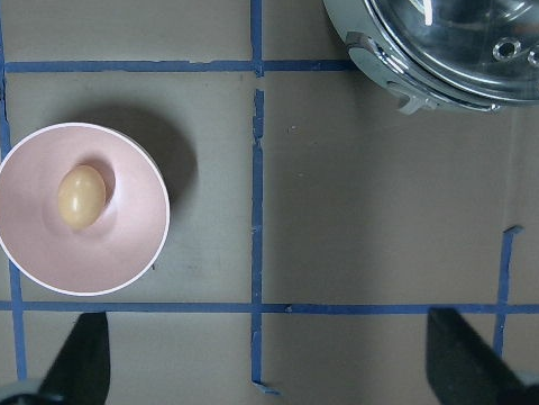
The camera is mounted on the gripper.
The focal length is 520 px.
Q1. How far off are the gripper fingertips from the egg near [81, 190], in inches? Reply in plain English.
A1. roughly 12.9 inches

